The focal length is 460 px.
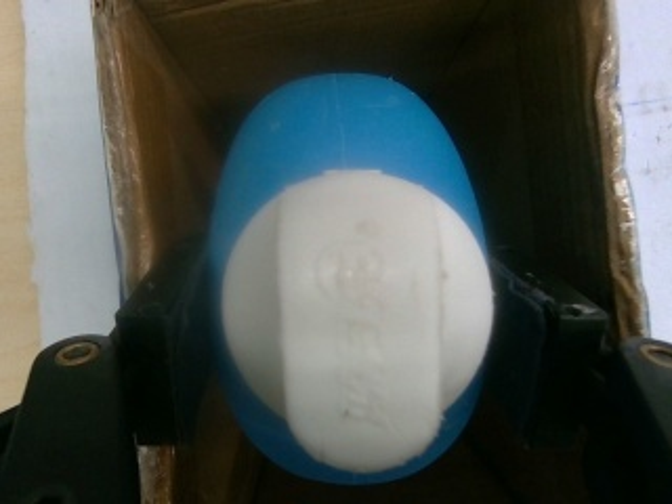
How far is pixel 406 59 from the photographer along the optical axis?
143mm

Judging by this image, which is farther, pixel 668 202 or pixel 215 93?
pixel 668 202

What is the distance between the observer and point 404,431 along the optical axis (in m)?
0.066

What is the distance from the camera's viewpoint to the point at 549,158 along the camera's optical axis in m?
0.112

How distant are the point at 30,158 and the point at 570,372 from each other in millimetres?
297

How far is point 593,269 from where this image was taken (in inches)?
3.34

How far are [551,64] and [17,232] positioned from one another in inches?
11.60

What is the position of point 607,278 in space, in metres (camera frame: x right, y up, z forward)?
(0.046, -0.004, 0.082)

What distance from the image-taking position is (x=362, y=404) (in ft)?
0.214

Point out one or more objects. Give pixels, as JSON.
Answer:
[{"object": "blue bottle", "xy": [341, 137]}]

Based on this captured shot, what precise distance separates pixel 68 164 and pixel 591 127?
26.7 cm

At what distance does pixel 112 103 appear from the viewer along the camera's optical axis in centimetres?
9.1

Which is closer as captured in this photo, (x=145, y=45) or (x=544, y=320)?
(x=544, y=320)

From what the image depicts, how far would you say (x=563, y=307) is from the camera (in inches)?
2.99

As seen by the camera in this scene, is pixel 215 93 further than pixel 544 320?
Yes

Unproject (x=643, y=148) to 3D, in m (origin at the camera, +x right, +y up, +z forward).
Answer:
(0.163, 0.055, 0.257)

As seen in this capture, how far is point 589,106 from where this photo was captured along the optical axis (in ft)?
0.309
